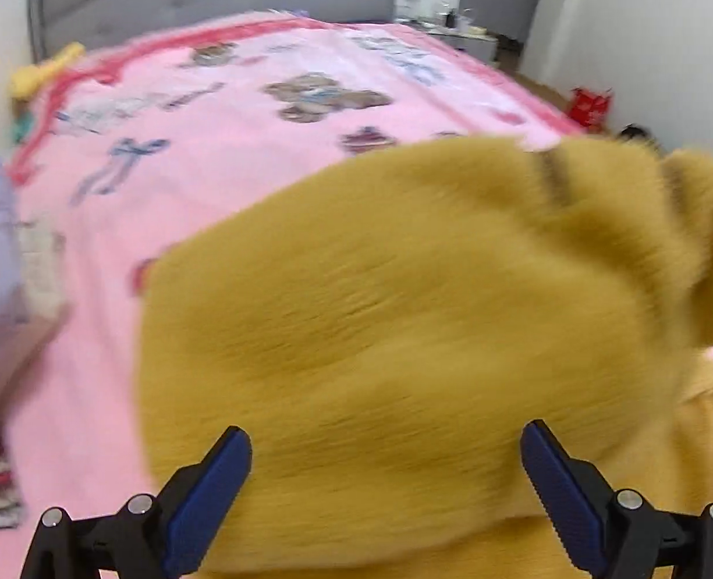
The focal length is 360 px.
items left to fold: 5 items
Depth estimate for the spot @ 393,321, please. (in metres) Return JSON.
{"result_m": 0.13}
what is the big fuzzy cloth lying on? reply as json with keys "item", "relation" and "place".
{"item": "fuzzy cloth", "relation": "on", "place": "bed"}
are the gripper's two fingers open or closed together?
they're open, with a wide gap between them.
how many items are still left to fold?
there are 5 items left to fold.
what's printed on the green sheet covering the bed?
the sheet is actually pink, and it has teddy bears and bows printed on it.
